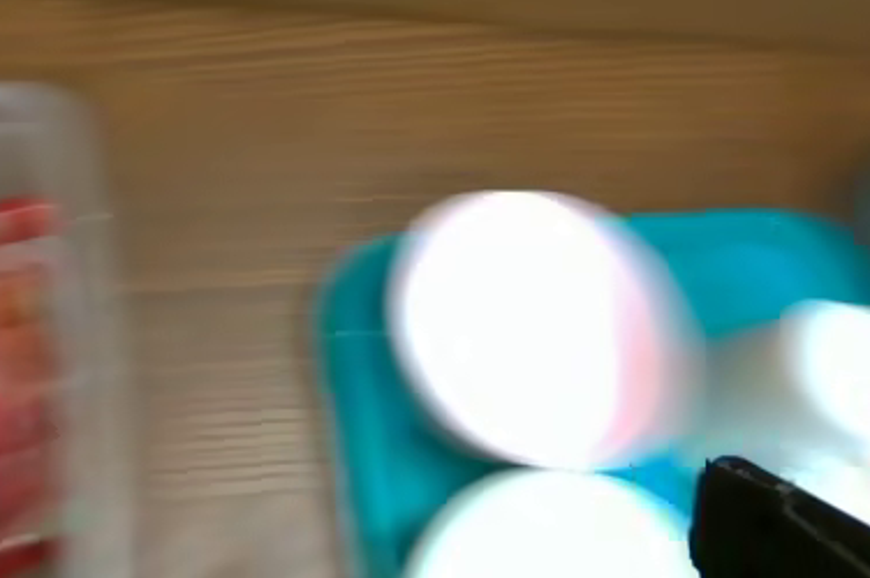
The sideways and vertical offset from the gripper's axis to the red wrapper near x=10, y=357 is 11.7 cm to the left and 9.1 cm down.
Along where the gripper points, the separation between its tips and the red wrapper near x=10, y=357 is 14.9 cm.
